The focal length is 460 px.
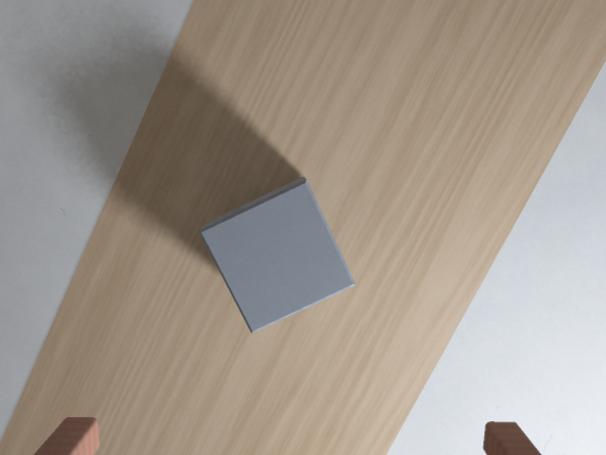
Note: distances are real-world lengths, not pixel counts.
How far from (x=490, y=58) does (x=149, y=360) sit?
0.292m

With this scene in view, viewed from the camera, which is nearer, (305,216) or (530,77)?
(305,216)

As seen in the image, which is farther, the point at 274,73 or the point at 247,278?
the point at 274,73

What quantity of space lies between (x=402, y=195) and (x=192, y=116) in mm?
141

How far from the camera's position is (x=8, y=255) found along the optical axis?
0.293 m

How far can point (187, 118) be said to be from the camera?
28.3 cm

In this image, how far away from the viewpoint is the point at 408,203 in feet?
0.964

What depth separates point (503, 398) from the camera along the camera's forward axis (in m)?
0.314

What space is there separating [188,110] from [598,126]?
10.25 inches

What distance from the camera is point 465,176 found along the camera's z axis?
292 millimetres

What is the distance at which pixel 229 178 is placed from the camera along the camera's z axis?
0.289 meters

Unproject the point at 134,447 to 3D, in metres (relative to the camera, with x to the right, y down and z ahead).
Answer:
(-0.115, 0.150, 0.312)

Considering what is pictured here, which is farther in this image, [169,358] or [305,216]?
[169,358]

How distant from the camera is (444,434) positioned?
12.48 inches

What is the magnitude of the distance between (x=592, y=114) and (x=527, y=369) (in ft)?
0.574

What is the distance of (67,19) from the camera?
0.274 meters

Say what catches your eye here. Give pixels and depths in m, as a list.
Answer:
- block [277,255]: 0.234 m

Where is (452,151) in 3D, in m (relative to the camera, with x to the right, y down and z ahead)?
(0.095, -0.048, 0.290)
